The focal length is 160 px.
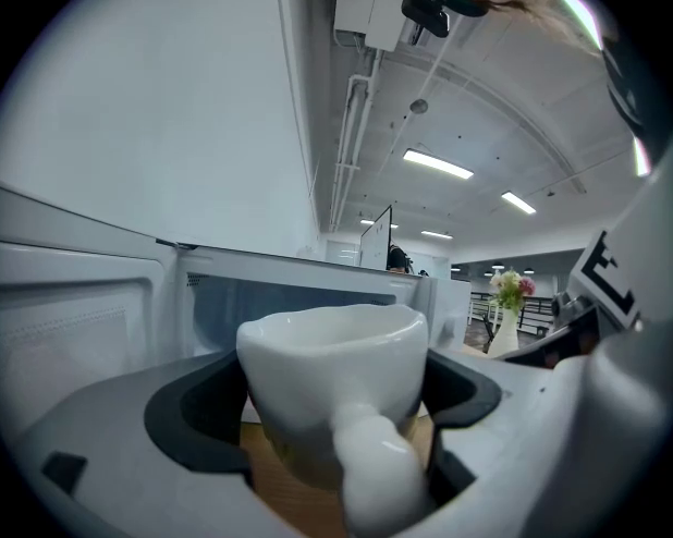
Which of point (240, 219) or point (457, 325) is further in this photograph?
point (240, 219)

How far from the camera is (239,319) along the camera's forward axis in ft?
1.313

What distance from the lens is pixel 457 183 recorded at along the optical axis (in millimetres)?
3425

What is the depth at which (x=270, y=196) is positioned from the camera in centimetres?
90.6

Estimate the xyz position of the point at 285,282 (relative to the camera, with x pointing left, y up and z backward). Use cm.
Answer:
(6.0, -1.6, -19.1)

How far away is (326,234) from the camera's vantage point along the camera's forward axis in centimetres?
540.9

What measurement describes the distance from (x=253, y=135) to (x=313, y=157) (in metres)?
1.892

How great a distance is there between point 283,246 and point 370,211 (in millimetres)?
4585

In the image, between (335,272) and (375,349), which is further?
(335,272)

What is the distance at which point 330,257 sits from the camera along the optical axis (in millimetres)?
5240

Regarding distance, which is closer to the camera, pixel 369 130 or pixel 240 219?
pixel 240 219

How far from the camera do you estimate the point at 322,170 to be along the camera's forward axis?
3.255 metres

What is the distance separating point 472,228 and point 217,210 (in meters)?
7.569

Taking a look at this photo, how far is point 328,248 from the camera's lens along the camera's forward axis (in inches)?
209.42

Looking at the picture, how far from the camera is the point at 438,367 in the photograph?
0.198 feet

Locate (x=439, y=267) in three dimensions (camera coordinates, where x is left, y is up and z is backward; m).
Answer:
(-3.883, 0.068, -5.637)

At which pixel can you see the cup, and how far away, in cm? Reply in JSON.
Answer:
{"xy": [333, 389], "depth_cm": 5.0}

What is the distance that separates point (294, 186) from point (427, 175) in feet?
12.173
